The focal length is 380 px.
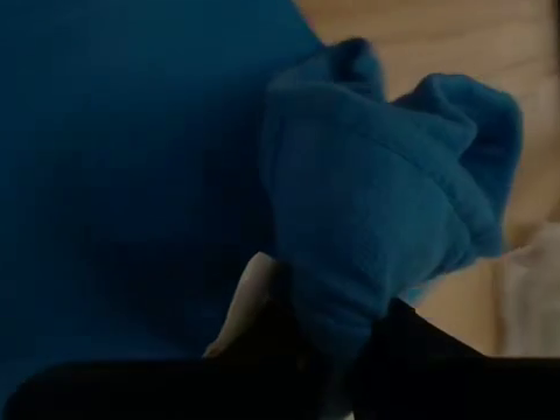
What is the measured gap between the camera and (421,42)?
0.788 feet

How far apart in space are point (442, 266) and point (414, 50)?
185 mm

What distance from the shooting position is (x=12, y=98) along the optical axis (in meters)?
0.107

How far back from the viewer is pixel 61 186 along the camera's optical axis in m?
0.113

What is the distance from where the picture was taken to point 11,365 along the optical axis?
0.104 meters

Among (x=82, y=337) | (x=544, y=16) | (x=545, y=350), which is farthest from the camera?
(x=544, y=16)

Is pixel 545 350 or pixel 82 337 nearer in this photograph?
pixel 82 337

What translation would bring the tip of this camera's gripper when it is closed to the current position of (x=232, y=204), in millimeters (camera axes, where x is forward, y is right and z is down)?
(39, -34, -22)

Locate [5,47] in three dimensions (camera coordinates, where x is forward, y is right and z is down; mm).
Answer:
(107, -75, -45)

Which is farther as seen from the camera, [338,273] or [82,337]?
[82,337]

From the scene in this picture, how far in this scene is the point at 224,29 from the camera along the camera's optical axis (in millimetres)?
150

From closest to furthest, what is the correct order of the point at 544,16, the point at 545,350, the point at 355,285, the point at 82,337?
the point at 355,285 → the point at 82,337 → the point at 545,350 → the point at 544,16

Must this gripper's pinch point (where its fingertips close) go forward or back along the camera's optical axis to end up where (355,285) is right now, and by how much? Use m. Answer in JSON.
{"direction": "back", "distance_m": 0.031}

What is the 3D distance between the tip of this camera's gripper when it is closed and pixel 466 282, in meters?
0.199

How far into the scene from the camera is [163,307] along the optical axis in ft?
0.427

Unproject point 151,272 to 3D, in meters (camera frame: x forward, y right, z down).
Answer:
(0.128, -0.043, 0.021)

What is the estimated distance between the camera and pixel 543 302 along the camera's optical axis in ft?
0.897

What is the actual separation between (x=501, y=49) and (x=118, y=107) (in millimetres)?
334

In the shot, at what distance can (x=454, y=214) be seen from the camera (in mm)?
95

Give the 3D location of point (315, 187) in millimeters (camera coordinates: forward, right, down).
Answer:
(86, 8, -5)

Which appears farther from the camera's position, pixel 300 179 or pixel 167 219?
pixel 167 219

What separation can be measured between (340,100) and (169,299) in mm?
88

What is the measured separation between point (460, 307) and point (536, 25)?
0.322 m

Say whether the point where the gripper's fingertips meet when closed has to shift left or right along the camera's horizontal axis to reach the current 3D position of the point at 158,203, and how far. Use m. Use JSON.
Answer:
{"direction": "left", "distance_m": 0.057}

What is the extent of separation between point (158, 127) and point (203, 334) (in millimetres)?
75

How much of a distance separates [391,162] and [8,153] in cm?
10.2

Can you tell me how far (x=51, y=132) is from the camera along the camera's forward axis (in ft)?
0.369
